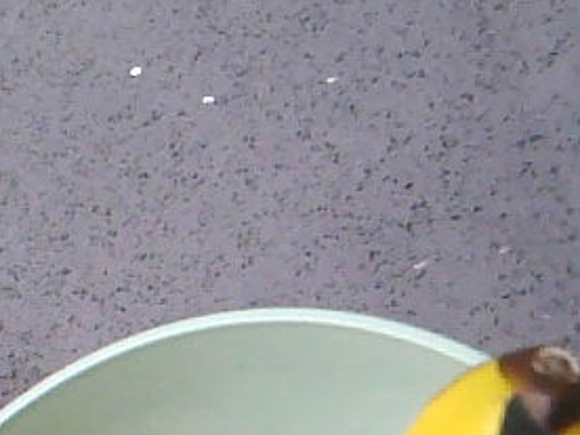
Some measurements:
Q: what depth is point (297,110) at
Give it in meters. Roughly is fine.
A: 0.40 meters
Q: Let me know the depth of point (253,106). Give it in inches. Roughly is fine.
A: 16 inches
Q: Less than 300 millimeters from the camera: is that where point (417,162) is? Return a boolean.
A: false
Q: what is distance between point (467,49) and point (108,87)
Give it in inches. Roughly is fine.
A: 6 inches
